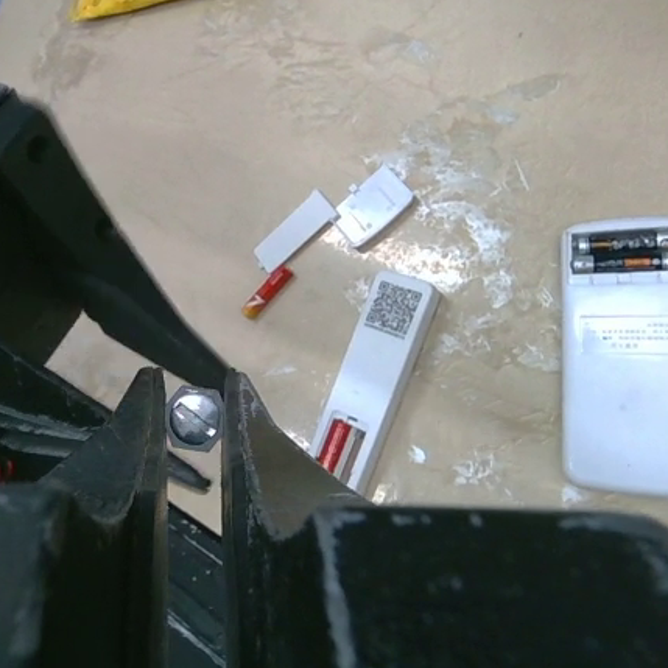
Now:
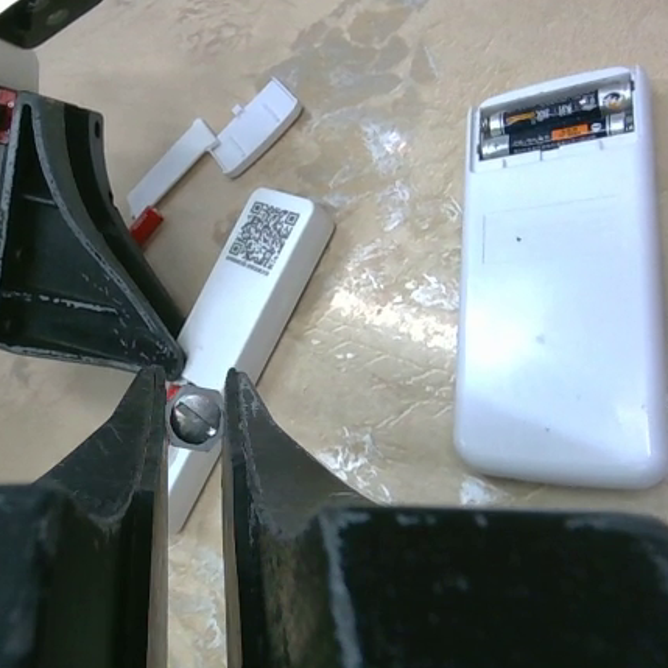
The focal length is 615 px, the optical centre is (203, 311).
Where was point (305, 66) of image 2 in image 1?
[412, 157]
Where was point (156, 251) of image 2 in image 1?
[289, 301]
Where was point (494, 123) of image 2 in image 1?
[581, 245]
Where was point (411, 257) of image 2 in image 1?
[516, 330]
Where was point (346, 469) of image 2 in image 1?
[477, 477]
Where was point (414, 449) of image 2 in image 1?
[527, 465]
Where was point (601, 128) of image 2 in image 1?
[659, 262]
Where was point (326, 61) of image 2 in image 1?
[430, 157]
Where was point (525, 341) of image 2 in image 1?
[611, 408]
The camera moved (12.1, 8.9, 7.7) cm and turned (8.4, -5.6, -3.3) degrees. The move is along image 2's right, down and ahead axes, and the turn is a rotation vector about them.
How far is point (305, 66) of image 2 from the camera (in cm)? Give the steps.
Match in image 1: (412, 157)
Lens distortion: small
Corrected for the turn = (412, 157) rotated by (-8.4, 5.6, 3.3) degrees = (482, 260)
Disparity in y = 260 - 66 = 194 px
Pixels from centre = 260 - 311 = -51 px
Depth = (focal length * move down - pixels from centre * move ahead) / disparity = (615 * 8.9 - (-51) * 7.7) / 194 = (5473.5 - (-392.7)) / 194 = 5866.2 / 194 = 30.2 cm
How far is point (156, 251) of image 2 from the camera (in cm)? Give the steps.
Match in image 1: (289, 301)
Lens distortion: small
Corrected for the turn = (289, 301) rotated by (-8.4, 5.6, 3.3) degrees = (350, 399)
Disparity in x = 350 - 156 = 194 px
Pixels from centre = 350 - 203 = 147 px
Depth = (focal length * move right - pixels from centre * move ahead) / disparity = (615 * 12.1 - 147 * 7.7) / 194 = (7441.5 - 1131.9) / 194 = 6309.6 / 194 = 32.5 cm
